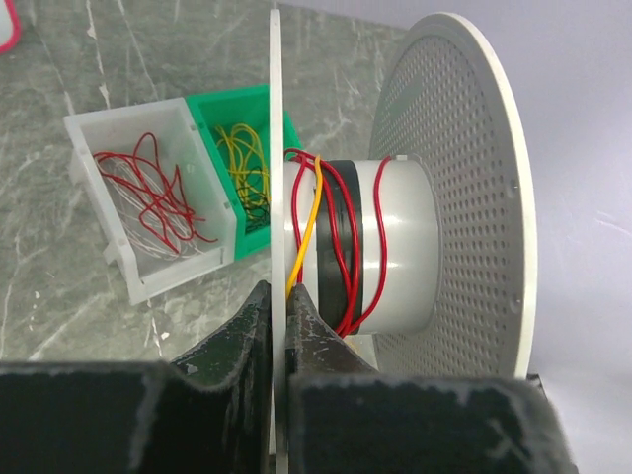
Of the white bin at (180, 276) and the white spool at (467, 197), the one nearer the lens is the white spool.
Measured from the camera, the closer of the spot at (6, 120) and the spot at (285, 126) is the spot at (6, 120).
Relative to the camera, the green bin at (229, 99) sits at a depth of 0.480 m.
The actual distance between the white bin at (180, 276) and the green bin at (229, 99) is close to 0.205 m.
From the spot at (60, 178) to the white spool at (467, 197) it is 0.429 m.
